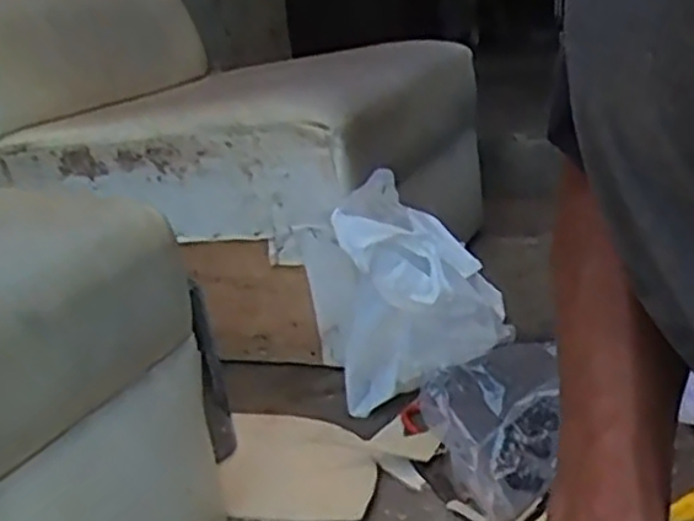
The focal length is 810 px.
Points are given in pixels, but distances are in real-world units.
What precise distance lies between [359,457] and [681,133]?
52.2cm

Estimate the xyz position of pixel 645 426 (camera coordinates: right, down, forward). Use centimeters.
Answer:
(12.5, 7.0, 33.3)

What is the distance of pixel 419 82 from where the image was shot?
1.106 metres

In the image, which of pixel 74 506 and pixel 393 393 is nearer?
pixel 74 506

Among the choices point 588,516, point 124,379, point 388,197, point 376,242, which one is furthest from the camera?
point 388,197

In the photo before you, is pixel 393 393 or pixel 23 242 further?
pixel 393 393

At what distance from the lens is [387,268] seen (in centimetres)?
70.8

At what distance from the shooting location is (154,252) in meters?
0.567

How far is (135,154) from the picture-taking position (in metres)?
0.960

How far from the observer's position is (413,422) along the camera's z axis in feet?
2.523

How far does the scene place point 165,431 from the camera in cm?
59.7

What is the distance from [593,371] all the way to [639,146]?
0.404ft

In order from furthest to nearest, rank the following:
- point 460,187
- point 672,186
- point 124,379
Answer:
point 460,187, point 124,379, point 672,186

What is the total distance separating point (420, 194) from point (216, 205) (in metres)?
0.274

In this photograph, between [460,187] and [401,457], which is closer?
[401,457]

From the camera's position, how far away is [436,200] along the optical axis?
112.0 cm

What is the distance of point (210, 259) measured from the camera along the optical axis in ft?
2.969

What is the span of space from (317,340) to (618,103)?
2.238ft

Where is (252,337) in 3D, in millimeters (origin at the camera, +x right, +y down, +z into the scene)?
(-111, 91, 962)

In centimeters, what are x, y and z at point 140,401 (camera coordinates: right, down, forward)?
(-14.1, 9.7, 56.3)

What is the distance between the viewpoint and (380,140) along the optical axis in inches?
36.01

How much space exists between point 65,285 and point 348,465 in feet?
1.078

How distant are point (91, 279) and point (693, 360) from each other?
35.1 cm
